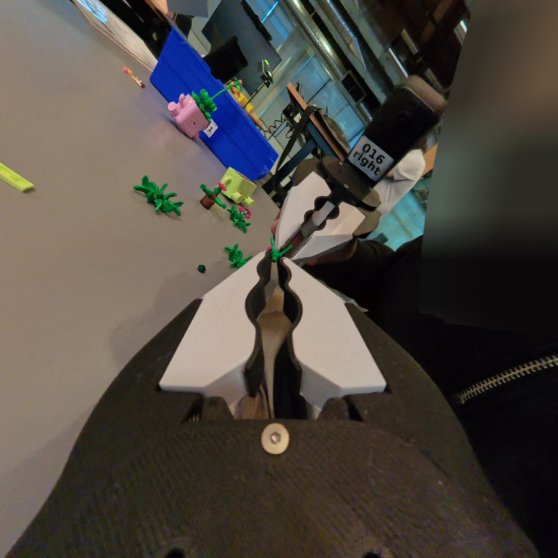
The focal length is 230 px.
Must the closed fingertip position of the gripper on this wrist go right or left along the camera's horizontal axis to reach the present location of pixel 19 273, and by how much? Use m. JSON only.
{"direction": "left", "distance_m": 0.121}

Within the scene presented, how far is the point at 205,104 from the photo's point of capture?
16.67 inches

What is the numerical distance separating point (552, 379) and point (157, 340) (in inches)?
8.69

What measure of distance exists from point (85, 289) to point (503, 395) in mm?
268

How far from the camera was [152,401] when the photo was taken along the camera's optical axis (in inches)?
2.39

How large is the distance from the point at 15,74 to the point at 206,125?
1.012 ft

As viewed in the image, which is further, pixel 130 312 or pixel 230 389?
pixel 130 312

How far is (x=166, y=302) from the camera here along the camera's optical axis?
0.167m

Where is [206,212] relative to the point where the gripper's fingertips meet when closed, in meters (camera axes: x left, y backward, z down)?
(0.096, -0.158, -0.074)

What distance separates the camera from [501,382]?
0.531 ft

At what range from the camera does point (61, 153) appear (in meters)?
0.174

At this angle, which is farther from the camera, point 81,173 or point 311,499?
point 81,173

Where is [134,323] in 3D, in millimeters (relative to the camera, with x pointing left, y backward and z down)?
(85, -138, 26)

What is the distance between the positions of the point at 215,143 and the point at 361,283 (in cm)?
44.0

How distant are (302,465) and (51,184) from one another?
0.684 ft

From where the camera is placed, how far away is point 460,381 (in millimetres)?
181

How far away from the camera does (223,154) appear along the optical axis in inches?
20.78

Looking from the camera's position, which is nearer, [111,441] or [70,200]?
[111,441]

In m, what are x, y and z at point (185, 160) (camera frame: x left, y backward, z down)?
(0.145, -0.363, -0.183)

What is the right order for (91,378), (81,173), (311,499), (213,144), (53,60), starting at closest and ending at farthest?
1. (311,499)
2. (91,378)
3. (81,173)
4. (53,60)
5. (213,144)

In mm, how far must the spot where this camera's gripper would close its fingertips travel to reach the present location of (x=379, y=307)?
205

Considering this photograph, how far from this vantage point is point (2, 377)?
3.37 inches

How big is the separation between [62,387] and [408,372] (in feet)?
0.431

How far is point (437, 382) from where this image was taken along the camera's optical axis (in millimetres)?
193

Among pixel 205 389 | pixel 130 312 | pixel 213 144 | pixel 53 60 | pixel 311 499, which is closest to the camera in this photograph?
pixel 311 499

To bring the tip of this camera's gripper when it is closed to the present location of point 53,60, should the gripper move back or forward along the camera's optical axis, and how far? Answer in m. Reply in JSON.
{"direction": "forward", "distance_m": 0.090}

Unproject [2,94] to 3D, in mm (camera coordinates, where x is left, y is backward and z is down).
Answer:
(194, -164, -129)
